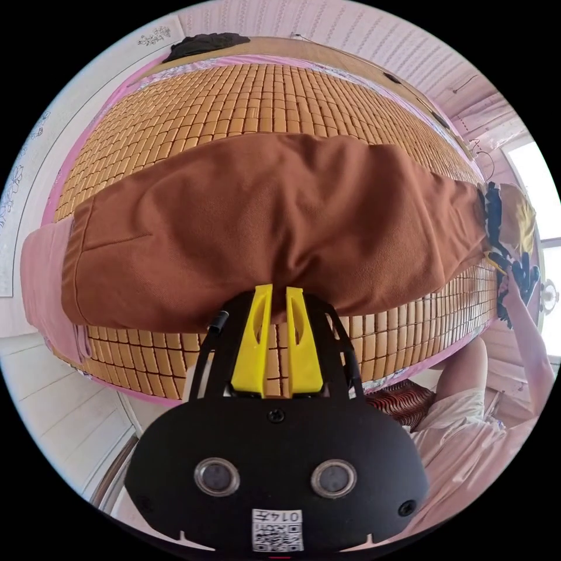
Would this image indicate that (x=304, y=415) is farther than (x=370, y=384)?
No

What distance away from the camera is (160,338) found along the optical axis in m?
0.19

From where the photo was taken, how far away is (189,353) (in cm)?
19.6

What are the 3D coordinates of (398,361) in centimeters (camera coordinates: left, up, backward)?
(-22.4, -14.5, -25.2)

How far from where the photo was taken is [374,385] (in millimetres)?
258

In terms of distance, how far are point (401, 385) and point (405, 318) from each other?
472 millimetres

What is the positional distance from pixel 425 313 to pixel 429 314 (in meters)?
0.01

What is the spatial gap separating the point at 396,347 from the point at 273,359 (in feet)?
0.74

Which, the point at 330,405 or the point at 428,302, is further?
the point at 428,302

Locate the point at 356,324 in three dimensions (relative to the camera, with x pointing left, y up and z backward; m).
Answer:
(-0.113, -0.058, -0.233)

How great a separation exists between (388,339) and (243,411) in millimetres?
283

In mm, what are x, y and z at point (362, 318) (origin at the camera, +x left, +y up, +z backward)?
(-123, -50, -235)

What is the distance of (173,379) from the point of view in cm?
19.1

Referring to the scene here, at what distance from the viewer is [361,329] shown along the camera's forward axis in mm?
235

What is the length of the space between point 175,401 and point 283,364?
0.20 metres

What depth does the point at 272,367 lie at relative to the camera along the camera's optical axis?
0.691 feet

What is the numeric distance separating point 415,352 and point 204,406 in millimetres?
382

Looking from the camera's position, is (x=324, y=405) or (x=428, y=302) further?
(x=428, y=302)

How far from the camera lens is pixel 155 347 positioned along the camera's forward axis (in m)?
0.19

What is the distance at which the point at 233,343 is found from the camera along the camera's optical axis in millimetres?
76

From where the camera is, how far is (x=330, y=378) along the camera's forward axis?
0.06 m
